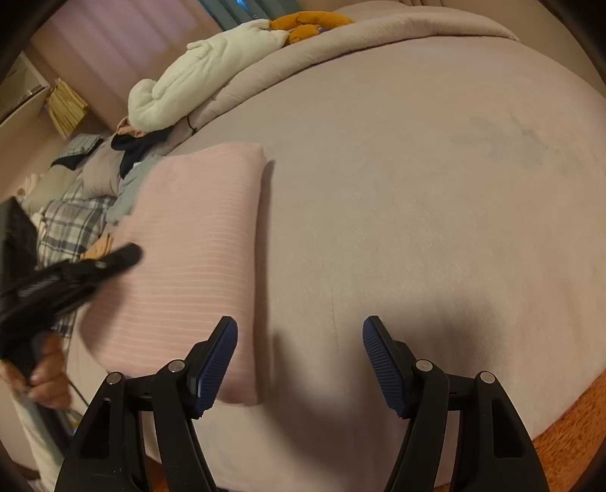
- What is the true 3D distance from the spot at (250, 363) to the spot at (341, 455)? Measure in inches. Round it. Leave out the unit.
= 3
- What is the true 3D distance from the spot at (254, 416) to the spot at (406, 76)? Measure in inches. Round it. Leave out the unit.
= 17
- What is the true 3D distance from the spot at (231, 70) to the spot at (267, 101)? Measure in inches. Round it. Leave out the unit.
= 8
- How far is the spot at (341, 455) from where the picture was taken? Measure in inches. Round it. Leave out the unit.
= 4
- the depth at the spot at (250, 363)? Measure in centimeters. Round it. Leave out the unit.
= 13
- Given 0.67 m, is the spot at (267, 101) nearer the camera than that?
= Yep
